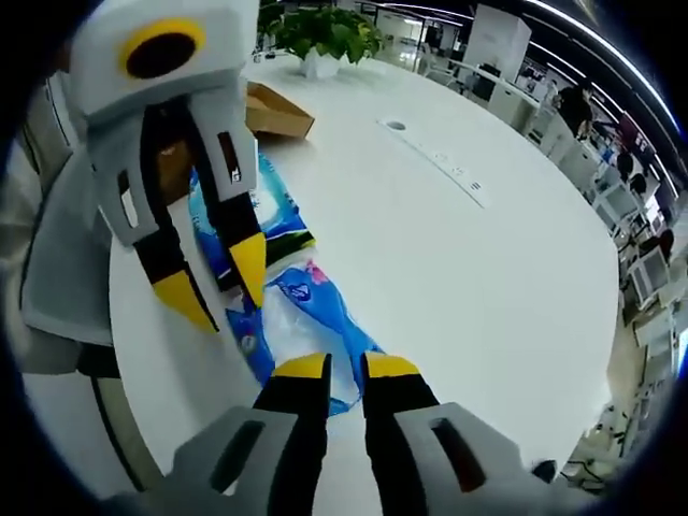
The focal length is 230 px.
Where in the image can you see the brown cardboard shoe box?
(277, 111)

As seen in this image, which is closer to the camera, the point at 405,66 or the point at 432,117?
the point at 432,117

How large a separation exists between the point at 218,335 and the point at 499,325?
0.308 meters

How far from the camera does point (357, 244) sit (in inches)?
10.07

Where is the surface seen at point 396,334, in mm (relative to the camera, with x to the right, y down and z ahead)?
(49, 78, 205)

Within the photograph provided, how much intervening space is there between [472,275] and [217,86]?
0.970 feet

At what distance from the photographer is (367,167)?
0.331m

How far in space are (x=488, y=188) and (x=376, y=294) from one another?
299 mm

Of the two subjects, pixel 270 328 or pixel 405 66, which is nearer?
pixel 270 328

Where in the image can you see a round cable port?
(396, 126)

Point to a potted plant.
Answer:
[323, 29]

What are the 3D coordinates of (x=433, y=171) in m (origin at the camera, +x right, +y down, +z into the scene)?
(0.148, -0.138, 0.343)

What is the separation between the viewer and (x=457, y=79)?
9.604ft

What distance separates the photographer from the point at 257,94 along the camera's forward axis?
0.447m

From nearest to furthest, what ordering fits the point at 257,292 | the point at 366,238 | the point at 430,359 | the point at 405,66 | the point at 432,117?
the point at 257,292, the point at 430,359, the point at 366,238, the point at 432,117, the point at 405,66

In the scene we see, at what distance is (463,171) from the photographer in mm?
356

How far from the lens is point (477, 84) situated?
281.0 centimetres

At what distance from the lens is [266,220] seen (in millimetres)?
217

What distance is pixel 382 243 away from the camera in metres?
0.259

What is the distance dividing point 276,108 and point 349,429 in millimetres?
546

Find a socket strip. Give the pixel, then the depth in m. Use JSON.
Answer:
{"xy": [460, 174], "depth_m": 0.348}
